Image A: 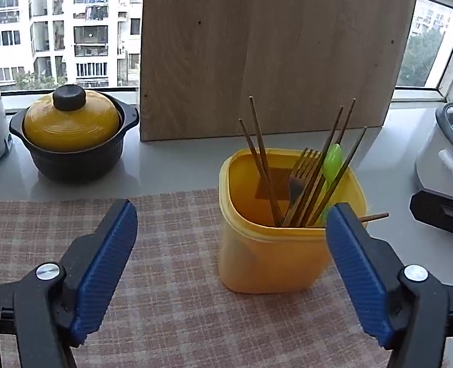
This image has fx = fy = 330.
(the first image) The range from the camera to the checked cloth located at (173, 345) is 32.2 cm.
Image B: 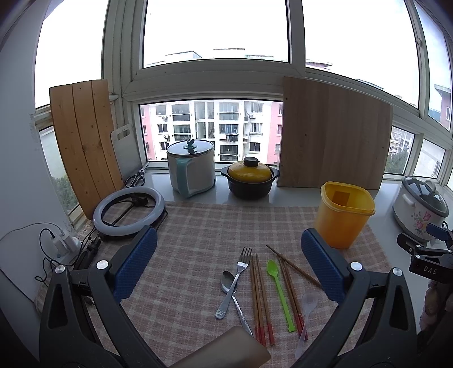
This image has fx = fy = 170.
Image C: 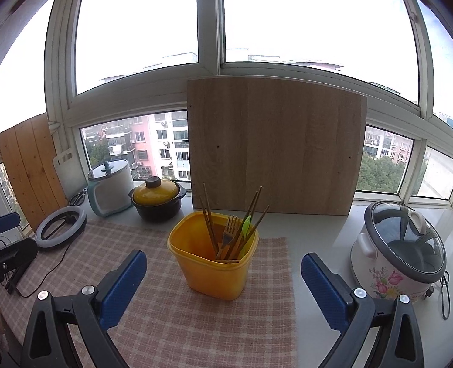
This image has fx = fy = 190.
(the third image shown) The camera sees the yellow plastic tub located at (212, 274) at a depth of 26.8 cm.
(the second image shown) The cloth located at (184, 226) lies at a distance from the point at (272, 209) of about 27.1 cm.
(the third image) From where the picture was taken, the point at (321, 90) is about 43.6 cm away.
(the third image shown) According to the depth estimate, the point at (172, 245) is 28.1 cm from the camera.
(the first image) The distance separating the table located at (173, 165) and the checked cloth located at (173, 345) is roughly 29.0 cm.
